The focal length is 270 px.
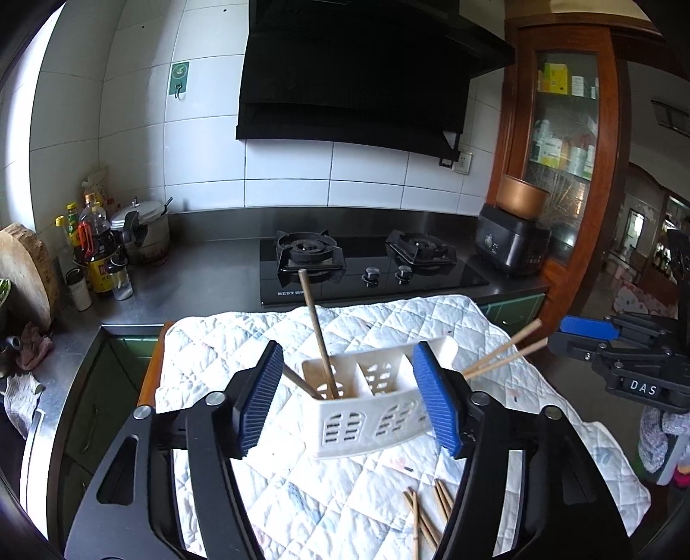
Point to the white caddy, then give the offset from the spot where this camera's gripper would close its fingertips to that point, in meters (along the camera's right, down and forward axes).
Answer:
(371, 414), offset (0.024, 0.104, 0.117)

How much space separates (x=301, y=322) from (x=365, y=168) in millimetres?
721

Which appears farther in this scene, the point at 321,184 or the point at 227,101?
the point at 321,184

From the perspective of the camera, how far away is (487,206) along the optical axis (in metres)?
0.964

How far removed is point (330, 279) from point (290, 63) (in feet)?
2.378

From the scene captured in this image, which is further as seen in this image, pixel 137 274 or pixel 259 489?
pixel 137 274

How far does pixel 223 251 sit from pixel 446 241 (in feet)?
3.097

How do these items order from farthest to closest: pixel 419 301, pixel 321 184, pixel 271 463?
pixel 321 184, pixel 419 301, pixel 271 463

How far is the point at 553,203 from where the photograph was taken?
91.4 centimetres

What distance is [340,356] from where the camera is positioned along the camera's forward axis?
28.1cm

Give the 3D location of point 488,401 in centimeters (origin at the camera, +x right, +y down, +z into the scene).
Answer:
(4.8, 4.3, 7.6)

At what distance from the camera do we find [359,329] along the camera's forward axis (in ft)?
1.753

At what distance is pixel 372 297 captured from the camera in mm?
698

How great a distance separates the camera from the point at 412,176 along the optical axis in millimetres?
1070

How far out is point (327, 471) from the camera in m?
0.271

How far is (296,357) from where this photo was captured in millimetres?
450

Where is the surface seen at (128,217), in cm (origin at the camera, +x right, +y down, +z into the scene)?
(-64.9, -18.2, 57.2)

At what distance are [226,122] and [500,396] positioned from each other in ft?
3.633
